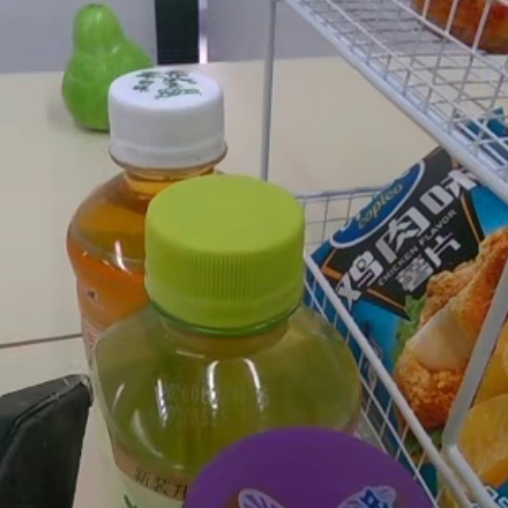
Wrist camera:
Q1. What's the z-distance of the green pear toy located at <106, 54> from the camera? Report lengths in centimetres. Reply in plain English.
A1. Seen from the camera, the green pear toy located at <106, 54> lies at a depth of 46.9 cm.

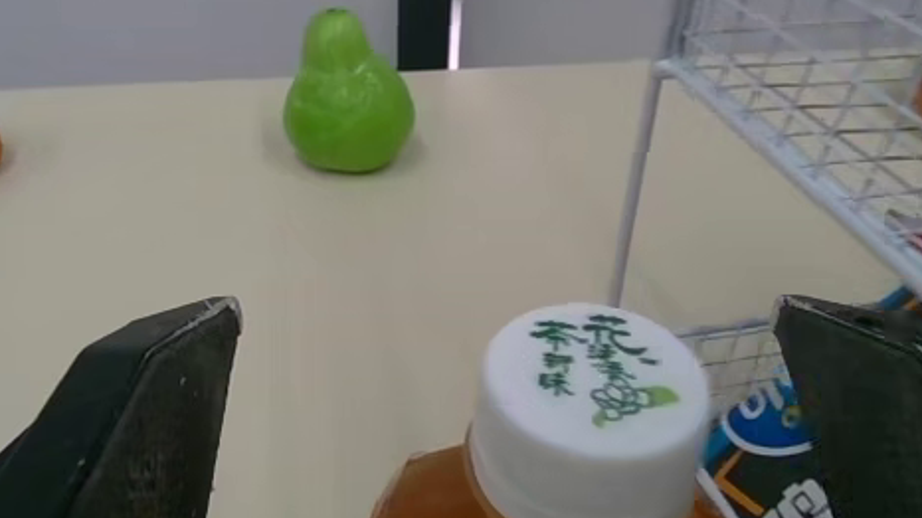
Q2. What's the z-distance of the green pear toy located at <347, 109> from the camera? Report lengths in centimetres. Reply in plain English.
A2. Seen from the camera, the green pear toy located at <347, 109> lies at a depth of 42.0 cm.

